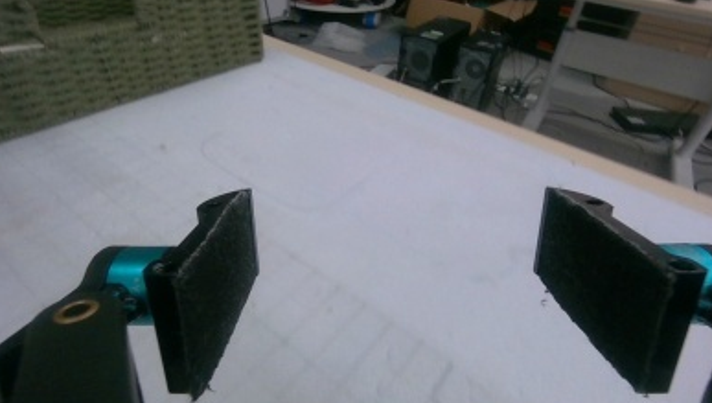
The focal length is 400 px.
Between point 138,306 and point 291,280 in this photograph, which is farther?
point 291,280

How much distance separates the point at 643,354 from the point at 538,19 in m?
2.904

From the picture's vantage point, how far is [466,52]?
1.637 meters

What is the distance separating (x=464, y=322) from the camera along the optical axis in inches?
9.25

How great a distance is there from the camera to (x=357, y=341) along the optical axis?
220mm

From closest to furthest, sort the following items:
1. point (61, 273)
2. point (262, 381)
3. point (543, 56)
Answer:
point (262, 381), point (61, 273), point (543, 56)

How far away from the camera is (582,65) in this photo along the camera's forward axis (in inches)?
64.33

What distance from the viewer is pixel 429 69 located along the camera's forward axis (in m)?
1.640

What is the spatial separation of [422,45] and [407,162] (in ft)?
4.607

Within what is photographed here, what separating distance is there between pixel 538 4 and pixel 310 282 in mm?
2798

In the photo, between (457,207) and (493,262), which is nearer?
(493,262)

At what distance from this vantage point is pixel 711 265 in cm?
7.2

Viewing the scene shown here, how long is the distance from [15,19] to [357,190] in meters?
0.301

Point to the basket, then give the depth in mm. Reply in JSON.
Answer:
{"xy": [103, 41], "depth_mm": 365}

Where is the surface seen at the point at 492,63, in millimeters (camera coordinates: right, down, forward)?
(559, -567, 1635)

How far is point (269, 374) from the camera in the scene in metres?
0.202

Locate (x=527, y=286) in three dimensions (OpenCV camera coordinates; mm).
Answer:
(112, 55, 261)

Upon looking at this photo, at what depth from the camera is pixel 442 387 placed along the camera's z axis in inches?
8.05
